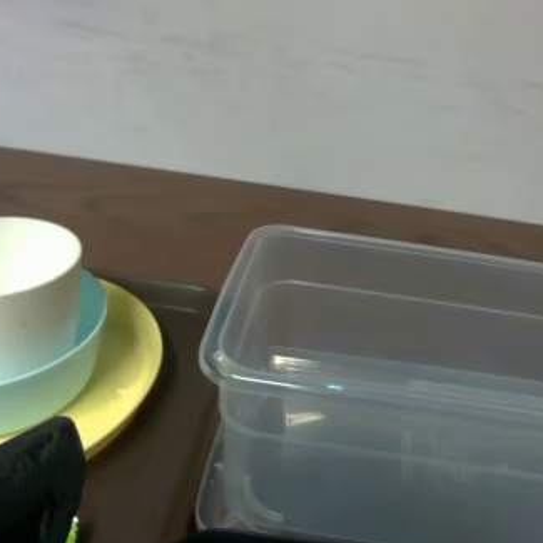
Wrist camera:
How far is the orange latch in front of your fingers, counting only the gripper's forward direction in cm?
Not in frame

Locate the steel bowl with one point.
Can't see any steel bowl

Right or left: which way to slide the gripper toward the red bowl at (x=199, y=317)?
Red bowl not visible

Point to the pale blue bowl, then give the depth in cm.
(x=47, y=373), 26.0cm

